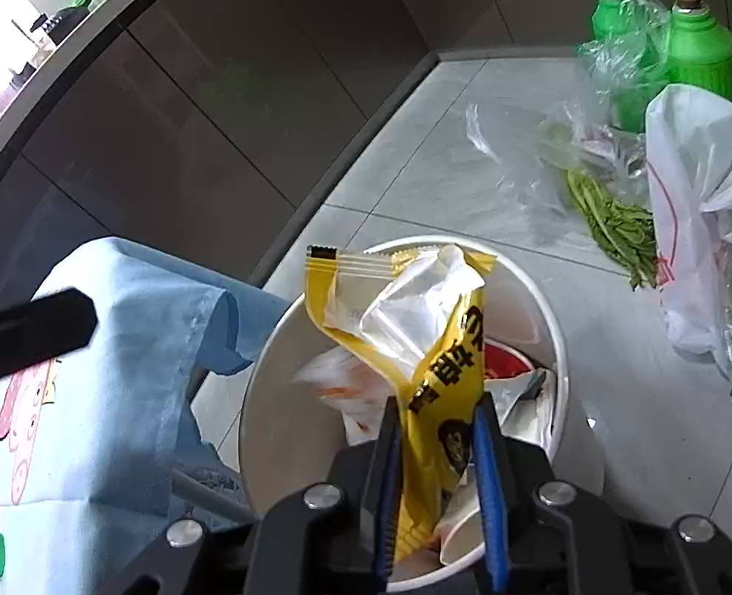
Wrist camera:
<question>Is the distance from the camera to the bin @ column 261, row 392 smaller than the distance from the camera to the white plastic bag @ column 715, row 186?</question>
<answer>yes</answer>
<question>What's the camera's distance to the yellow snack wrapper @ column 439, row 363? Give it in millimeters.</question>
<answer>Maybe 112 mm.</answer>
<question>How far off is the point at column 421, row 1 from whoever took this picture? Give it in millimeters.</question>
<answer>1153 mm or so.</answer>
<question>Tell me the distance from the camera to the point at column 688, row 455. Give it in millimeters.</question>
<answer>The camera is 479 mm from the point at column 688, row 455.</answer>
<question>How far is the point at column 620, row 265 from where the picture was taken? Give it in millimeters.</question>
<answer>Roughly 683 mm.</answer>
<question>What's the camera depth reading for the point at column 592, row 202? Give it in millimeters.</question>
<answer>Estimated at 722 mm.</answer>
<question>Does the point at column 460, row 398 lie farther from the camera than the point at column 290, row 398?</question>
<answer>no</answer>
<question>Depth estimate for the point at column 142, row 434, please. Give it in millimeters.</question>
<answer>Its depth is about 197 mm.</answer>
